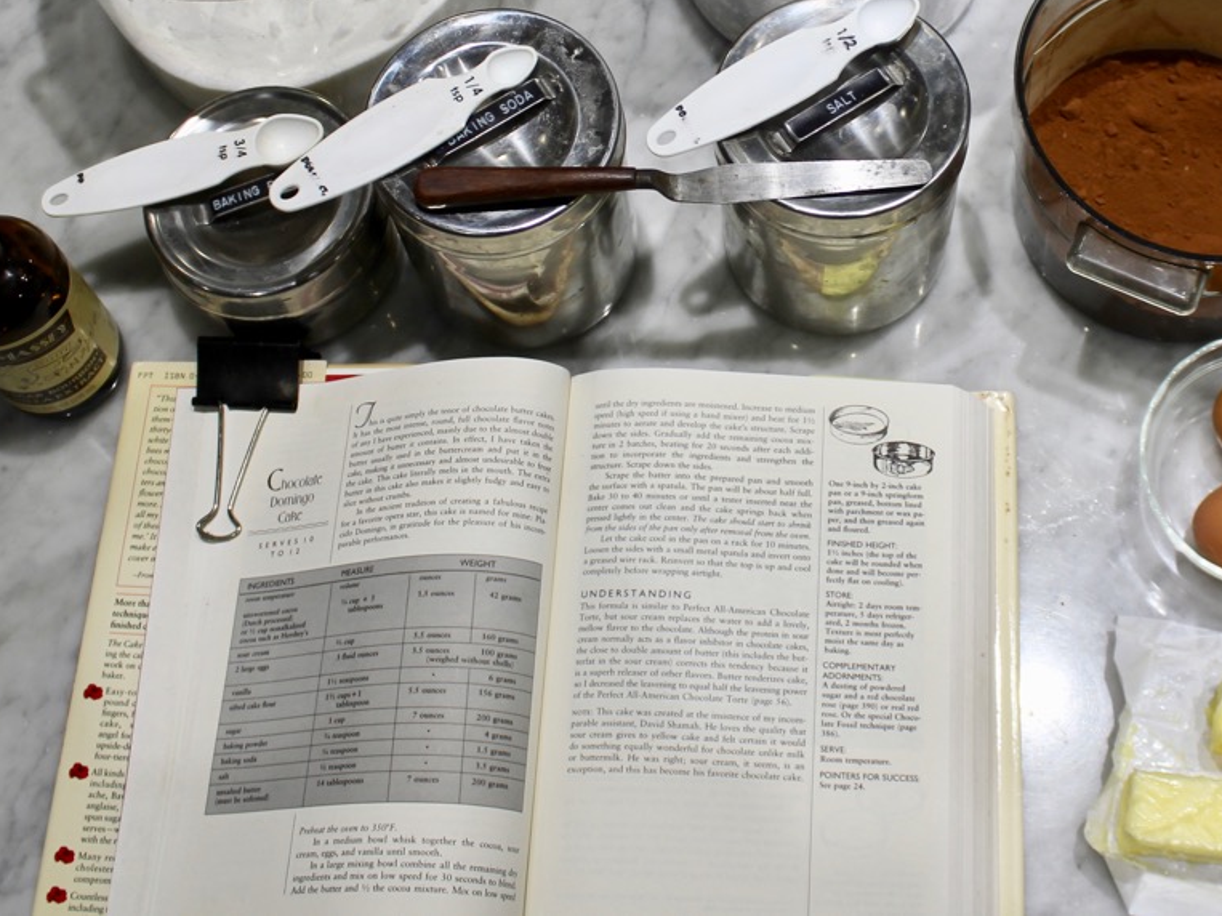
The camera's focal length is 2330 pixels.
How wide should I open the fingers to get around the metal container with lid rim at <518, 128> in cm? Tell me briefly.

It measures about 9.6 cm.

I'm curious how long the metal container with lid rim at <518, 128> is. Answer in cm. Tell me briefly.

Somewhere around 13.5 cm.

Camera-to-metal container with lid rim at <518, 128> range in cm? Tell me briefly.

92.9 cm, roughly.

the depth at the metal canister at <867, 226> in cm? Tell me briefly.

It's roughly 90.7 cm from the lens.

